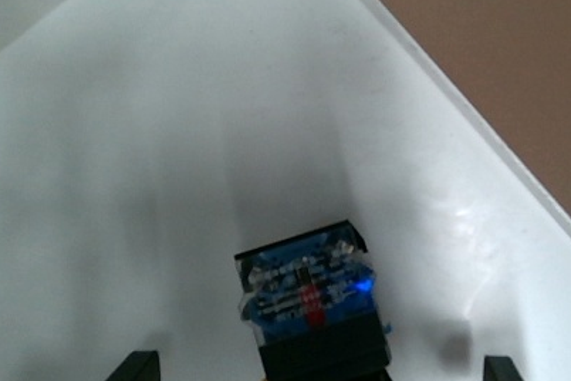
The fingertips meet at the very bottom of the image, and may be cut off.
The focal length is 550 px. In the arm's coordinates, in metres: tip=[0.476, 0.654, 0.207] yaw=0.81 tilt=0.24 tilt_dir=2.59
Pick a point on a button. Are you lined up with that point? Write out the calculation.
Button: at (314, 307)
Where the gripper would land: (326, 368)
Gap right in the image ≈ -0.001 m
Gap up in the image ≈ 0.020 m
Image right, in the arm's axes = (cos(yaw), sin(yaw)) = (cos(0.81), sin(0.81)) = (0.689, 0.724)
Image up, in the arm's axes = (-sin(yaw), cos(yaw)) = (-0.724, 0.689)
Move = gap right × image right + gap up × image up = -0.001 × (0.689, 0.724) + 0.020 × (-0.724, 0.689) = (-0.015, 0.013) m
Target = tip + move = (0.476, 0.654) + (-0.015, 0.013) = (0.461, 0.667) m
Length of the move = √((-0.015)² + 0.013²) = 0.01985 m
Lined up (within 0.02 m)? 0.01985 < 0.02, so yes
